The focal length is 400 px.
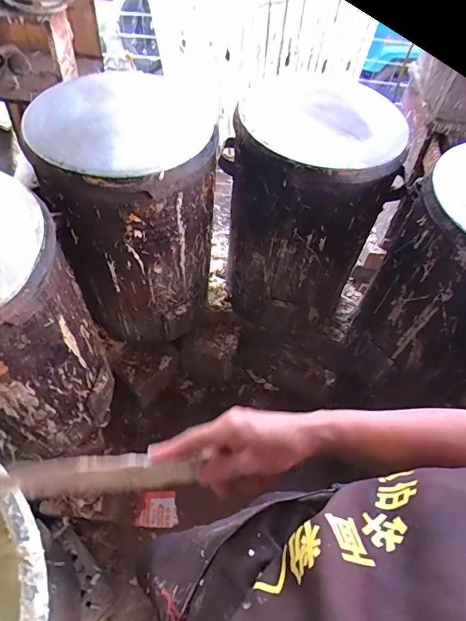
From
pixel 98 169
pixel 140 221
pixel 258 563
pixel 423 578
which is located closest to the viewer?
pixel 423 578

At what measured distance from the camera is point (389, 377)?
111.0 centimetres

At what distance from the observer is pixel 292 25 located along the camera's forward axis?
1.557 m

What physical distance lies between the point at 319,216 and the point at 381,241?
69.4 centimetres

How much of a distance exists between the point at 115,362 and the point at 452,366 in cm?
94.6

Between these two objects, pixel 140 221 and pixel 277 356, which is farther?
pixel 277 356

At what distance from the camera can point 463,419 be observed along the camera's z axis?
370mm

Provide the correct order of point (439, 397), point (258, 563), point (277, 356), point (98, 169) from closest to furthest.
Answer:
point (258, 563)
point (98, 169)
point (439, 397)
point (277, 356)

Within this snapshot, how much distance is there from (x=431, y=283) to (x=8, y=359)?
2.612 ft

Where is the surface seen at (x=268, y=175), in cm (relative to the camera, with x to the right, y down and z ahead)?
(7.4, -28.5, 85.0)

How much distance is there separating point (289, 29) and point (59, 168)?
49.73 inches

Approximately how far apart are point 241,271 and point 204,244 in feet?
0.651

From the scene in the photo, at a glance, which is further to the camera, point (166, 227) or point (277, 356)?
point (277, 356)

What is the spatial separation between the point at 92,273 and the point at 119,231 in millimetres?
206

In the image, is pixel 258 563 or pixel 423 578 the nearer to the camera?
pixel 423 578

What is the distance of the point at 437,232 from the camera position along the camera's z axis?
750 millimetres

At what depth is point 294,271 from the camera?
1.066 meters

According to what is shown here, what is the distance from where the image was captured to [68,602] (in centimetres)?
87.7

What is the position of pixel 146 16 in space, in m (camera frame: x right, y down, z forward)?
(-0.501, -1.694, 2.317)

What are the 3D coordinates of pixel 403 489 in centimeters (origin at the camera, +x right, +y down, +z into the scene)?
(13.0, 13.7, 30.8)

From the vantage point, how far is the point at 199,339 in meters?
1.331

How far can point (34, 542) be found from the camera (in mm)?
526

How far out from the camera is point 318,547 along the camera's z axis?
9.44 inches
